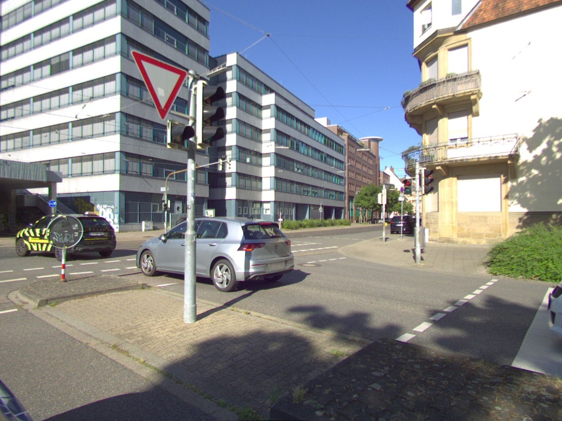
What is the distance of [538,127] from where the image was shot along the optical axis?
16.8 meters

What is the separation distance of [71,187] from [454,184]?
36211 millimetres

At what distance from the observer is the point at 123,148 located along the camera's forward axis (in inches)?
1331

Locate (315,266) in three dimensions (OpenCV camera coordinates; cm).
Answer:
(108, 172, 1111)

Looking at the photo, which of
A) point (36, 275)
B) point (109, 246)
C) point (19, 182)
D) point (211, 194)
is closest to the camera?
point (36, 275)

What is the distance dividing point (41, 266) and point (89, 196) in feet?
92.7

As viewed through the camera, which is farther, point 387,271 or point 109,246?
point 109,246

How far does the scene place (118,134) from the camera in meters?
33.5

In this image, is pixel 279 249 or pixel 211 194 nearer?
pixel 279 249

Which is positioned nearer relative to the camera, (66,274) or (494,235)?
(66,274)

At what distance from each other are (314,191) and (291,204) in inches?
410

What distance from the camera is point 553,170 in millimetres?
16415

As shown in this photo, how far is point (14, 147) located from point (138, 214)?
20.7 metres

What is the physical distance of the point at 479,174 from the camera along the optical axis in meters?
18.5

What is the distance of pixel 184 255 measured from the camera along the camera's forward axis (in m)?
7.50

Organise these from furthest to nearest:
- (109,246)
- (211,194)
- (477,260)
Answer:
(211,194)
(477,260)
(109,246)

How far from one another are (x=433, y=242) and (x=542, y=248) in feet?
34.5

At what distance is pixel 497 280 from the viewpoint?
9.12 metres

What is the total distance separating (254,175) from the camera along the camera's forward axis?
177 feet

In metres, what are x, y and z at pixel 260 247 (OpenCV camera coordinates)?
(-0.41, 0.70, 6.80)

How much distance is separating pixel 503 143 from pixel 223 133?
17.5 meters

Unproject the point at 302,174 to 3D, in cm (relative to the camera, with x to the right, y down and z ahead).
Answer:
(401, -658, 6566)

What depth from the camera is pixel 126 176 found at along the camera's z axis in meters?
34.0
